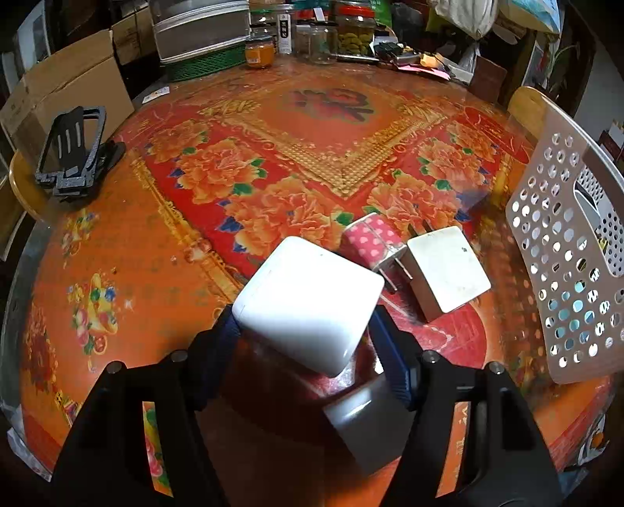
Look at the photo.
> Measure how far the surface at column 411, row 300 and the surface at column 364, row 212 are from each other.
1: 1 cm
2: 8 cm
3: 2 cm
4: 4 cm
2
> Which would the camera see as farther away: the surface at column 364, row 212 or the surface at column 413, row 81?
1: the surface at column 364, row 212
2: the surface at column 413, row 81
2
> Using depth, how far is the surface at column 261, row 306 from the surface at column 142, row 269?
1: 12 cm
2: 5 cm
1
